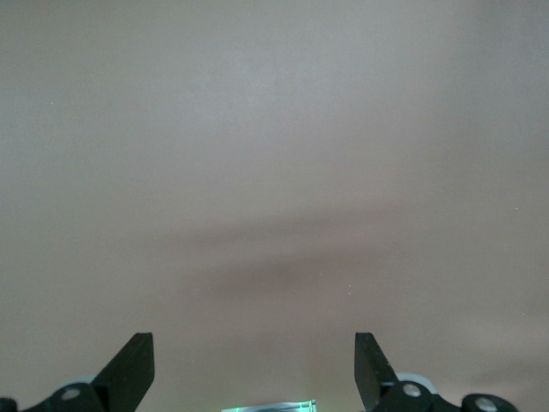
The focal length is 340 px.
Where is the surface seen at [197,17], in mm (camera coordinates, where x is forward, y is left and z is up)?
(559, 126, 310)

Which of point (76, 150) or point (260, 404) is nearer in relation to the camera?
point (76, 150)

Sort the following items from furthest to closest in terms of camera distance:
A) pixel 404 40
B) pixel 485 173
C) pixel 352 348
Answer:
pixel 352 348, pixel 485 173, pixel 404 40

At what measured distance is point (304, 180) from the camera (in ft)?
2.018

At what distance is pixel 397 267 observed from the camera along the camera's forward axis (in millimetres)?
652

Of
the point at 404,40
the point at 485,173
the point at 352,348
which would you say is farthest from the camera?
the point at 352,348

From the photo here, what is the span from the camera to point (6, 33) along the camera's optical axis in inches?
21.96

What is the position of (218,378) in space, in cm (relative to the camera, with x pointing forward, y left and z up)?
(69.0, 11.5, -35.1)

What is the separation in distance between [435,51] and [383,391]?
2.023 feet

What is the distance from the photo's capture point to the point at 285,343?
2.225ft

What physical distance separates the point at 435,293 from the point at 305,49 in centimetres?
51.8

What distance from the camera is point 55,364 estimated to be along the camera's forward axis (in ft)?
2.215

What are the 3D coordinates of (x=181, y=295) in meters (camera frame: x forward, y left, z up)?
(0.653, 0.177, -0.172)

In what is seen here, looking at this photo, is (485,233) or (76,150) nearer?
(76,150)

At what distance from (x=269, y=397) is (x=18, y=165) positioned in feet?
2.136

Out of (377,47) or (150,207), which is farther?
(150,207)

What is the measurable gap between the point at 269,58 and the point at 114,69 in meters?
0.260

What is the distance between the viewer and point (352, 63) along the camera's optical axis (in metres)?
0.579

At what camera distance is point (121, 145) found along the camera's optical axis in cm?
59.6

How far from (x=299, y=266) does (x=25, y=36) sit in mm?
605

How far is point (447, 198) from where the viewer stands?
2.061 ft

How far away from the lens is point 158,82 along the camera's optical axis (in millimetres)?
577

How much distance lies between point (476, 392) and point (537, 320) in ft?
0.640
